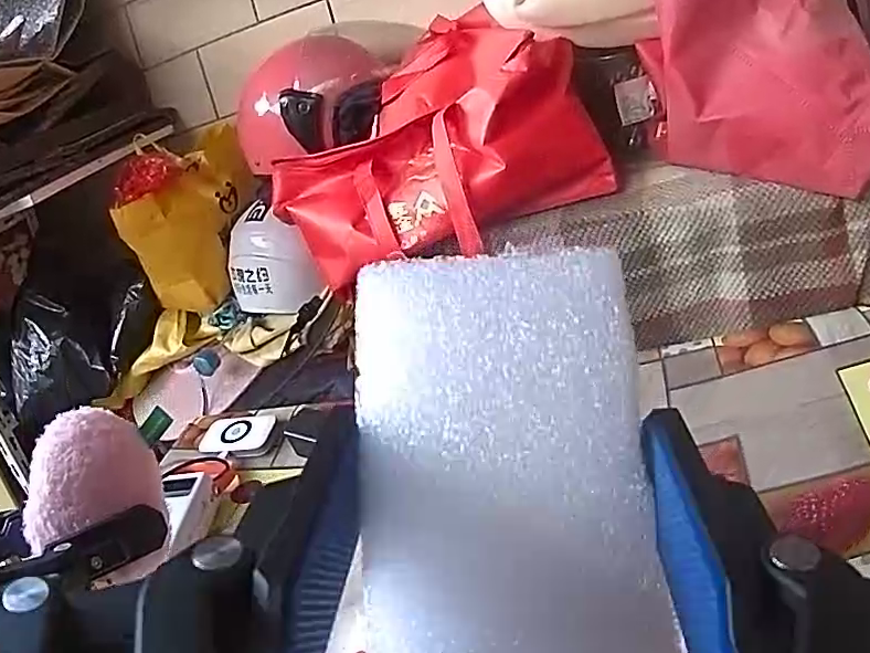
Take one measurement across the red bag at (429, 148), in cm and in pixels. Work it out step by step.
Real size ~ 37.6 cm
Edges: (282, 217), (570, 84)
Size in pixels = sqrt((570 - 282)**2 + (217 - 84)**2) = 317 px
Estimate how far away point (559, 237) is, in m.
0.753
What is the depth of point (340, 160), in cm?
77.8
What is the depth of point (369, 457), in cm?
11.6
